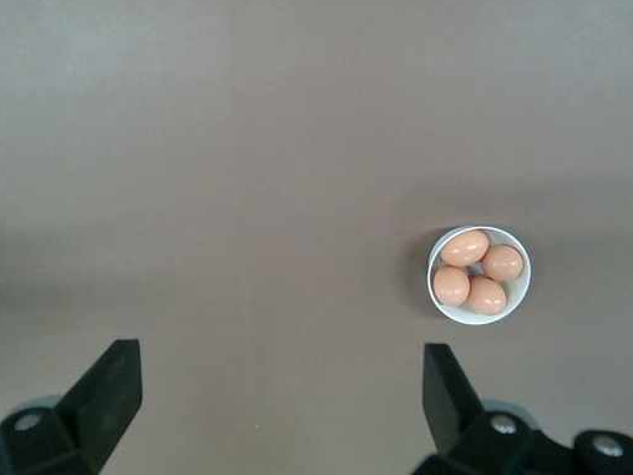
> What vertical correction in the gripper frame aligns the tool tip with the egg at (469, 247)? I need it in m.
down by 0.065 metres
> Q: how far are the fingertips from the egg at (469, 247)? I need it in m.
approx. 0.428 metres
